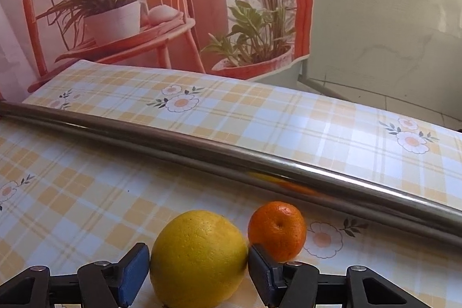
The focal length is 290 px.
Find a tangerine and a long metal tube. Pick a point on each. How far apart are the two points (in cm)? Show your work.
Tangerine: at (277, 226), depth: about 17.5 cm
Long metal tube: at (349, 195), depth: about 19.0 cm
Gap across the image: about 6.2 cm
Depth gap = 19.0 - 17.5 = 1.5 cm
Distance = sqrt(gap across the image^2 + depth gap^2) = sqrt(6.2^2 + 1.5^2) = 6.4 cm
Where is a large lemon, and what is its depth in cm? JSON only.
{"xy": [198, 257], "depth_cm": 12.7}
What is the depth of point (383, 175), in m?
0.22
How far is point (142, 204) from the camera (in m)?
0.24
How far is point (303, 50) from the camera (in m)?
0.98
